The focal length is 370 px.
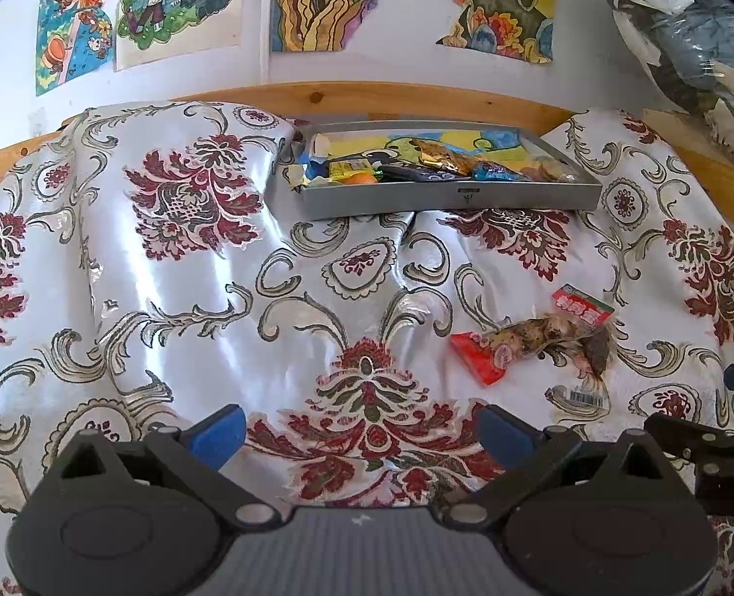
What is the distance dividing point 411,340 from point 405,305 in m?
0.027

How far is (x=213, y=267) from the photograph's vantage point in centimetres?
29.2

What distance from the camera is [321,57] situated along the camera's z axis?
526mm

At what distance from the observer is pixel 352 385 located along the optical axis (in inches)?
9.27

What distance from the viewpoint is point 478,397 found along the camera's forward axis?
0.748 ft

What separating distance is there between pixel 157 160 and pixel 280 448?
1.080ft

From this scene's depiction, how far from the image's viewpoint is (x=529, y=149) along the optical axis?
0.511 metres

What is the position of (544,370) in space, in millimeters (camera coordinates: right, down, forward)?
(134, 53, 246)

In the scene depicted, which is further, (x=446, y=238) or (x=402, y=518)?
(x=446, y=238)

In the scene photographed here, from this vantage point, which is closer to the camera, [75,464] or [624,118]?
[75,464]

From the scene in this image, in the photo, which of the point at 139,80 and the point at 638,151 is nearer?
the point at 638,151

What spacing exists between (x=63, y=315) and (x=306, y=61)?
0.544 m

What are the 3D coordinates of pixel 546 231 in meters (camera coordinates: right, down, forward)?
(0.183, -0.070, 0.336)

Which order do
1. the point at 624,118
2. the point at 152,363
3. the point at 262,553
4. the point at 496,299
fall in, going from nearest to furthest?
the point at 262,553 → the point at 152,363 → the point at 496,299 → the point at 624,118

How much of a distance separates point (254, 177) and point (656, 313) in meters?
0.435

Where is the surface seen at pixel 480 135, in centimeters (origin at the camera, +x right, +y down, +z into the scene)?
(18.7, -27.1, 53.8)

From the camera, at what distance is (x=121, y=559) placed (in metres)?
0.036

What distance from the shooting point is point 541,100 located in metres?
0.578

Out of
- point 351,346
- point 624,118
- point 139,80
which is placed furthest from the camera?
point 139,80

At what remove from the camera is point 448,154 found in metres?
0.363

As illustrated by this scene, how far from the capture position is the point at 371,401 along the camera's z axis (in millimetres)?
226

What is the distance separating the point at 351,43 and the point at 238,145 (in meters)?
0.322

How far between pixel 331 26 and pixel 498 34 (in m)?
0.305
